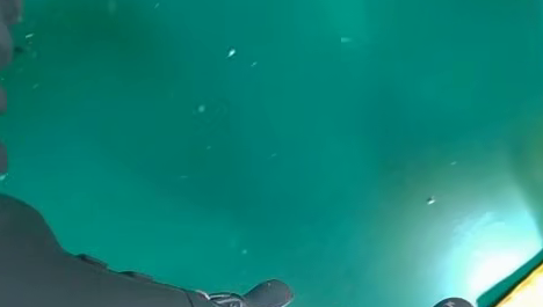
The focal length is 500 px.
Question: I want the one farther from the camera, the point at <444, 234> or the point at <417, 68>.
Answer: point at <444, 234>

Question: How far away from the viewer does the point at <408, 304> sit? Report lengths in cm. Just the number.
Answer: 32.1

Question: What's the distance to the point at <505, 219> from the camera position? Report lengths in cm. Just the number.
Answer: 31.8

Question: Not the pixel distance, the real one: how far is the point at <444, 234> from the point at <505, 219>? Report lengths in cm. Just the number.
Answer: 5.2

